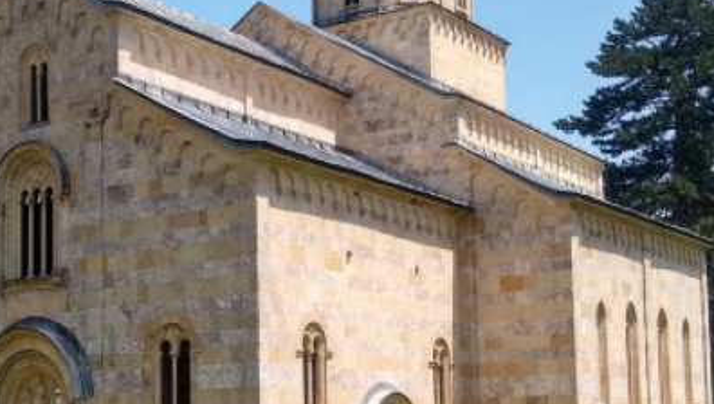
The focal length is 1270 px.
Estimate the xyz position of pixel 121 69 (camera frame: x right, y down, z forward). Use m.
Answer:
(-3.67, -2.07, 19.72)

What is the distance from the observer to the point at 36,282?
19419mm

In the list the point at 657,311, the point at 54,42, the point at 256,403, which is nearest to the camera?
the point at 256,403

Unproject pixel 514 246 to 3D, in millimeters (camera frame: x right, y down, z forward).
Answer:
(2764, 791, 22607)

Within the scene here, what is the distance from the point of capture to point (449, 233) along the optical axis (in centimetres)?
2269

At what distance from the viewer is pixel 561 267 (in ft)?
72.9

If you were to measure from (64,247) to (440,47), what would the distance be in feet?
35.8

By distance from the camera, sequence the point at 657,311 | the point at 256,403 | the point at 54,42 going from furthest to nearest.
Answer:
the point at 657,311
the point at 54,42
the point at 256,403

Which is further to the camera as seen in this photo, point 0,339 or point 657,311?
point 657,311

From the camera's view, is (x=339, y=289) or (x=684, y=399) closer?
(x=339, y=289)

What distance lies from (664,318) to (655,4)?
17.1m

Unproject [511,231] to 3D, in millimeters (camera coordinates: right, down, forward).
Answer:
(2709, 540, 22702)

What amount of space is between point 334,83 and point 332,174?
5940 millimetres

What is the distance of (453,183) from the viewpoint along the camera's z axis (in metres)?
23.4

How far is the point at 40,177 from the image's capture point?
1999 centimetres

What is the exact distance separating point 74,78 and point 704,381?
15091 millimetres

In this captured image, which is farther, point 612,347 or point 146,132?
point 612,347

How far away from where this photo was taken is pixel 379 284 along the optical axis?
20.4 metres

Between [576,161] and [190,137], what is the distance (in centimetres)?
1280

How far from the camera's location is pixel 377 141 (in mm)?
24522

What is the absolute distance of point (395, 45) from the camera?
1083 inches

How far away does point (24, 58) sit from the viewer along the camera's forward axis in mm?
20683

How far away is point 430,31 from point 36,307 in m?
11.3
